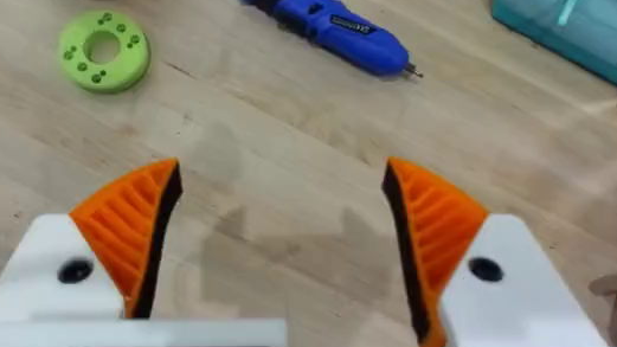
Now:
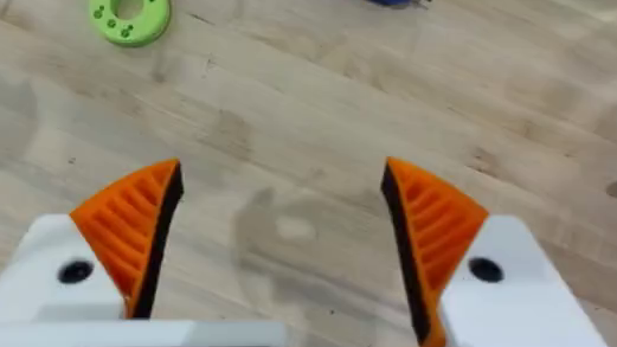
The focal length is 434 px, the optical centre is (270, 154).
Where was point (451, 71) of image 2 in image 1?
[438, 150]
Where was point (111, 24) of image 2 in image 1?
[82, 67]
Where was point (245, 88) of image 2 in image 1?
[222, 149]
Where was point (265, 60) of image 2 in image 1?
[247, 122]
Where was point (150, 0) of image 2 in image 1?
[128, 46]
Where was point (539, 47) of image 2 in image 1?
[525, 134]
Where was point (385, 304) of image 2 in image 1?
out of view
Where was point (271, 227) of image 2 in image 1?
[238, 307]
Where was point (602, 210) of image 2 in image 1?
[584, 308]
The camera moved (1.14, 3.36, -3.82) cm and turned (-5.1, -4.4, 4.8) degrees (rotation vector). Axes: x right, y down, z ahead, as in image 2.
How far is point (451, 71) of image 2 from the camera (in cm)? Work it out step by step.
Same point in image 1: (438, 150)
Lens distortion: small
Corrected for the turn = (438, 150) rotated by (5.1, 4.4, -4.8) degrees = (476, 94)
Shift in x = 476 - 451 = 25 px
Pixels from centre = 476 - 270 = 206 px
Depth = (focal length * move right - pixels from centre * move ahead) / shift = (434 * 1.14 - 206 * (-3.82)) / 25 = (494.76 - (-786.92)) / 25 = 1281.68 / 25 = 51.3 cm
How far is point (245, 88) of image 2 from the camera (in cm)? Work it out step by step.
Same point in image 1: (222, 149)
Lens distortion: small
Corrected for the turn = (222, 149) rotated by (5.1, 4.4, -4.8) degrees = (253, 113)
Shift in y = 113 - 88 = 25 px
Pixels from centre = 113 - 154 = -41 px
Depth = (focal length * move down - pixels from centre * move ahead) / shift = (434 * 3.36 - (-41) * (-3.82)) / 25 = (1458.24 - 156.62) / 25 = 1301.62 / 25 = 52.1 cm
